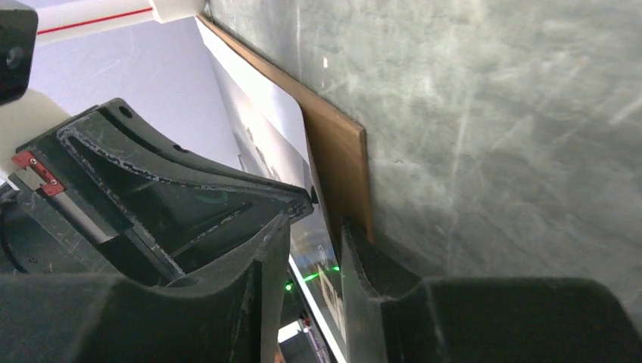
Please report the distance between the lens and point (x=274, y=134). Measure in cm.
23.6 cm
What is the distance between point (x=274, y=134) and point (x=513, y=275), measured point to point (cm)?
19.1 cm
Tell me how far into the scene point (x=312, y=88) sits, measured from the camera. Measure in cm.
13.9 cm
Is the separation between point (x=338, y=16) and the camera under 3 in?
Nope
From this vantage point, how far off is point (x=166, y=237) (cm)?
16.9 cm
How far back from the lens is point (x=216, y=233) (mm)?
181 mm
